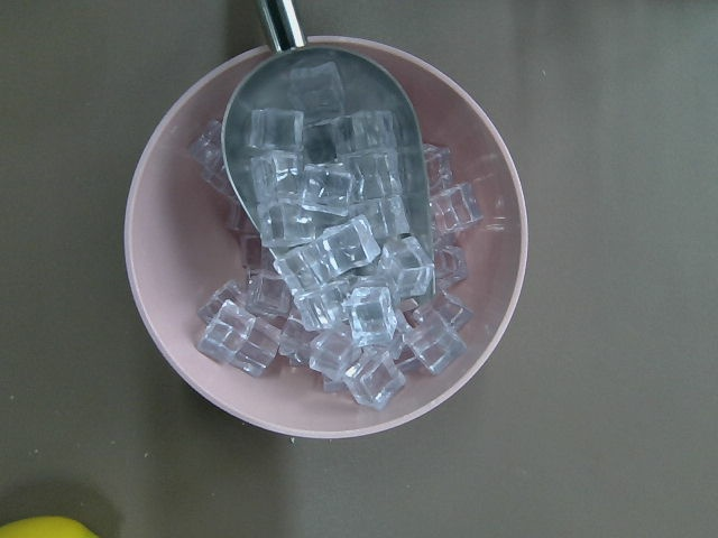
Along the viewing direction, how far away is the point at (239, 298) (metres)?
0.311

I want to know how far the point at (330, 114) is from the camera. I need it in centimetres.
26.8

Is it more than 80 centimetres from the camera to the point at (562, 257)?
no

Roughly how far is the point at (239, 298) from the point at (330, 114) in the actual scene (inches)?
4.8

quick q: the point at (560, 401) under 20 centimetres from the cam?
no

